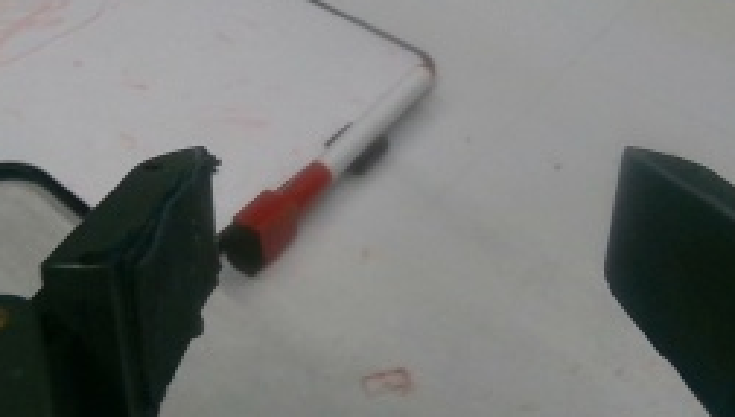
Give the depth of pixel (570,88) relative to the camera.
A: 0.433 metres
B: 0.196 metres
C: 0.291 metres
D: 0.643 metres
C
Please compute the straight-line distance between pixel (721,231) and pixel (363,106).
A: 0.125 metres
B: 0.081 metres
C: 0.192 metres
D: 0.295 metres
C
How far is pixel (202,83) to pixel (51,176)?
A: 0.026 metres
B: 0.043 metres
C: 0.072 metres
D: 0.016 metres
C
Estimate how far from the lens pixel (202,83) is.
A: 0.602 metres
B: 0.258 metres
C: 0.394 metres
B
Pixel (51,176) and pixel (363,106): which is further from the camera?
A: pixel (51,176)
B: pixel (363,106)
B
